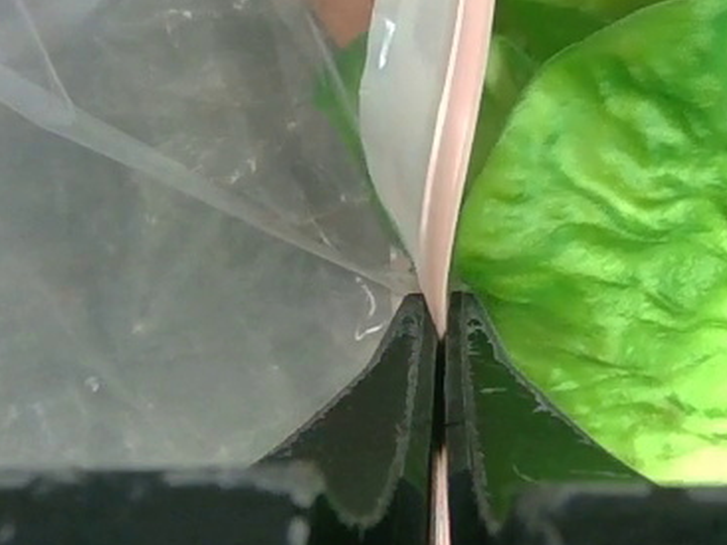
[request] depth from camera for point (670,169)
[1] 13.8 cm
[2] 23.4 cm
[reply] 1
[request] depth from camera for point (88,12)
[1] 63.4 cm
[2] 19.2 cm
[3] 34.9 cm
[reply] 3
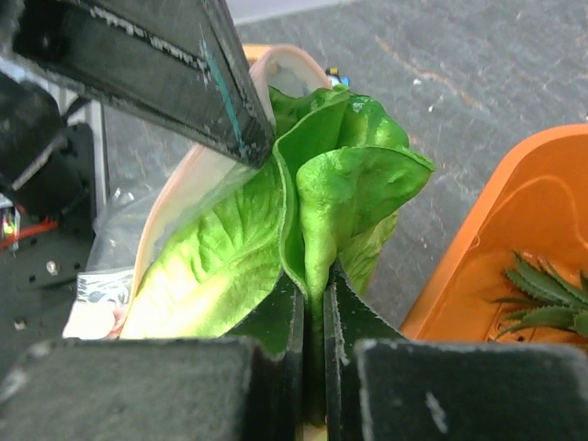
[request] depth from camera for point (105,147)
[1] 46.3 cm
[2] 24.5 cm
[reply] 1
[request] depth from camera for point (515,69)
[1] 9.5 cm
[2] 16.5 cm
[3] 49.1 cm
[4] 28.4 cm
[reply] 3
